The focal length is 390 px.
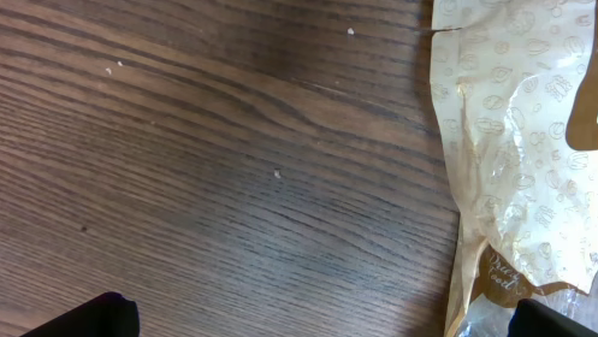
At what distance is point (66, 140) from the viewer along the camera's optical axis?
0.179 metres

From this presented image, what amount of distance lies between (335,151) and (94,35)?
106 millimetres

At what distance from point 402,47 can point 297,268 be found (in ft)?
0.344

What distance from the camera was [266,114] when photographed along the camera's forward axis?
15.6 cm

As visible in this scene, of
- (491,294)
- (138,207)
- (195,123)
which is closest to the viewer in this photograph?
(491,294)

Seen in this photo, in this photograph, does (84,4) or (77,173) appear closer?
(84,4)

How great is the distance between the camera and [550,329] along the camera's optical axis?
7.6 cm

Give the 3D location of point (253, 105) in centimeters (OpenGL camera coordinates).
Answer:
(-1.8, 2.5, -15.6)

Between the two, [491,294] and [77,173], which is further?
[77,173]

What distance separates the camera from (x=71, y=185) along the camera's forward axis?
0.187m

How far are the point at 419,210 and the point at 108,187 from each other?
5.47 inches

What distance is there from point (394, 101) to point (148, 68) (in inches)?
3.84

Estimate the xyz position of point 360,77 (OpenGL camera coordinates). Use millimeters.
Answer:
(23, 33, -145)

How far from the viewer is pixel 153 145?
17.1cm

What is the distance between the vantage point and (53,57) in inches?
6.53

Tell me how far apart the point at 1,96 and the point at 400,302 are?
19.9 centimetres

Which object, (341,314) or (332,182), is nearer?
(332,182)

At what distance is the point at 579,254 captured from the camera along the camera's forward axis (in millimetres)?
122

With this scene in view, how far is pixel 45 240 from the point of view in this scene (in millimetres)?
202

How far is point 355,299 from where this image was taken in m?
0.178

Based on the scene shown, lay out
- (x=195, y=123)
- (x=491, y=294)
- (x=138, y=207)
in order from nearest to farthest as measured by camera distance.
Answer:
1. (x=491, y=294)
2. (x=195, y=123)
3. (x=138, y=207)

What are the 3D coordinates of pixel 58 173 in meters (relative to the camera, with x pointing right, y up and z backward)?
(-0.111, -0.003, -0.186)

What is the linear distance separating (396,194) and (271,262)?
0.066m
